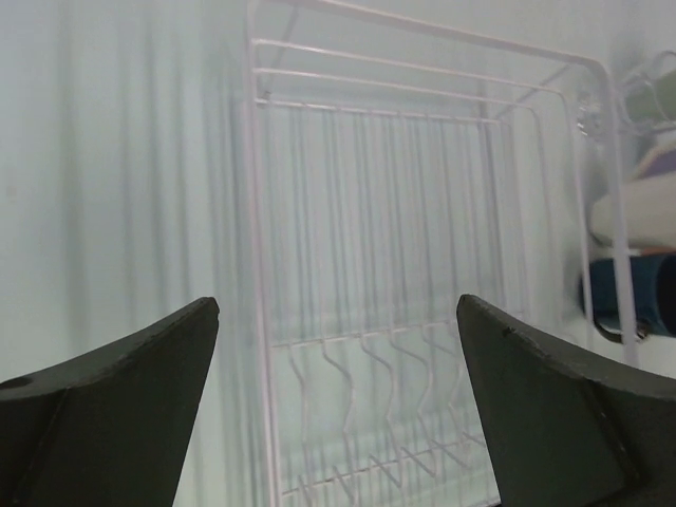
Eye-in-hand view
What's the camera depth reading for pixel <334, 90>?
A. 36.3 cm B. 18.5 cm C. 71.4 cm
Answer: A. 36.3 cm
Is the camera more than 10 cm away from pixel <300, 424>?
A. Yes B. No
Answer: A. Yes
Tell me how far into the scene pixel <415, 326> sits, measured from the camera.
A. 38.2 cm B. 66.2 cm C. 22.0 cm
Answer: A. 38.2 cm
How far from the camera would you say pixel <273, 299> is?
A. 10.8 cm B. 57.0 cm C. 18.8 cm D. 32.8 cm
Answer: D. 32.8 cm
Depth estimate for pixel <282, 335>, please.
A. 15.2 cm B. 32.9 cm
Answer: B. 32.9 cm
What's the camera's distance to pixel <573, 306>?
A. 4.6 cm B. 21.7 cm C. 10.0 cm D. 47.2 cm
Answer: D. 47.2 cm
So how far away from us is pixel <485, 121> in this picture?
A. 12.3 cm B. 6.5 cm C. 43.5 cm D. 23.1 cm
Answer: C. 43.5 cm
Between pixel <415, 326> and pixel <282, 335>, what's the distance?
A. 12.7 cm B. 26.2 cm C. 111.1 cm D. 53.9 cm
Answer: A. 12.7 cm
